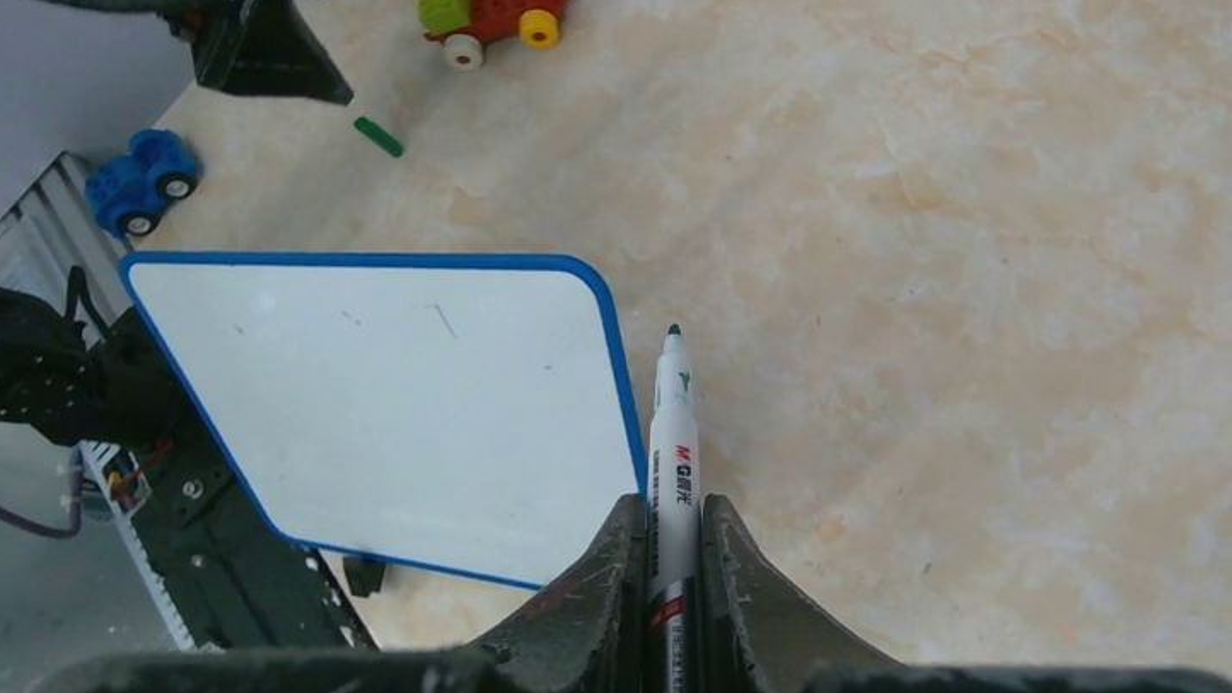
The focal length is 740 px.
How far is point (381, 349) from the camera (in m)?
0.364
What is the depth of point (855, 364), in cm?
43.7
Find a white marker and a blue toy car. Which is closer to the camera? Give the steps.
White marker: pixel (674, 442), depth ~ 14.4 cm
Blue toy car: pixel (137, 180), depth ~ 60.8 cm
Compare the depths: 14.4 < 60.8
Closer to the camera: white marker
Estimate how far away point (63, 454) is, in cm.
61.2
